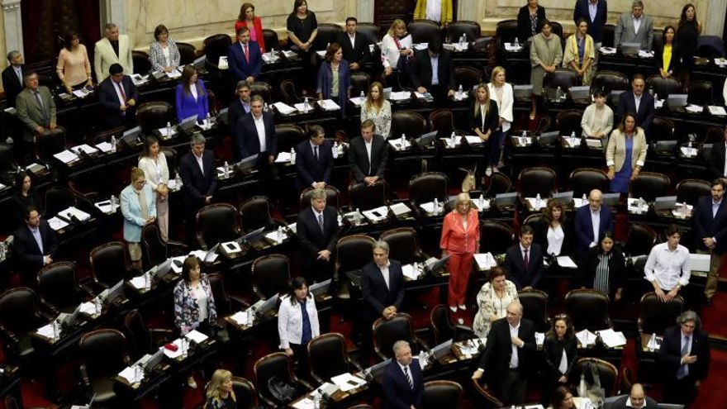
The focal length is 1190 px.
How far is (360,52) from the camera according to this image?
1738 centimetres

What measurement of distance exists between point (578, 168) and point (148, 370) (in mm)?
6963

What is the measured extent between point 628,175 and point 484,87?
2137 millimetres

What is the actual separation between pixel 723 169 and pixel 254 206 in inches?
232

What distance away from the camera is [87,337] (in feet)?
38.2

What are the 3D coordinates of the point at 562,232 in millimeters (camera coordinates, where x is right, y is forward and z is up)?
(2267, 13562, -321)

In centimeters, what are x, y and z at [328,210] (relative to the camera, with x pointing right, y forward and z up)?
(-39, 1320, -6)

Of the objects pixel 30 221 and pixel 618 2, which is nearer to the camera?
pixel 30 221

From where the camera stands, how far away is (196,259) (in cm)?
1172

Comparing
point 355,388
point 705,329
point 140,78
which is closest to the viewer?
point 355,388

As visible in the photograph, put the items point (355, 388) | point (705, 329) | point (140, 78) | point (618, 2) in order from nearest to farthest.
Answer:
point (355, 388), point (705, 329), point (140, 78), point (618, 2)

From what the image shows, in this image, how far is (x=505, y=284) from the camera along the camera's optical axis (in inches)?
479

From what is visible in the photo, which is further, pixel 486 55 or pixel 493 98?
pixel 486 55

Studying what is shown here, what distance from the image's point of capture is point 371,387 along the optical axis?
37.9ft

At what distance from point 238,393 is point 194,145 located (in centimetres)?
370

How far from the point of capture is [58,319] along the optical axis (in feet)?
39.6

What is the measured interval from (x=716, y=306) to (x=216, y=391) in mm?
6667

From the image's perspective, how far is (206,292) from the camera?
11.9 meters

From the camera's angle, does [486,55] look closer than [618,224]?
No

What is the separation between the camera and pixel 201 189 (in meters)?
14.1

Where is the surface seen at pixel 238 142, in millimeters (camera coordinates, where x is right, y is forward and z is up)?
(-1553, 14750, 769)

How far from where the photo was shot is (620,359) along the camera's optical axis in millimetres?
12469

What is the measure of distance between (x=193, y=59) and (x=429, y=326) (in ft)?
20.9
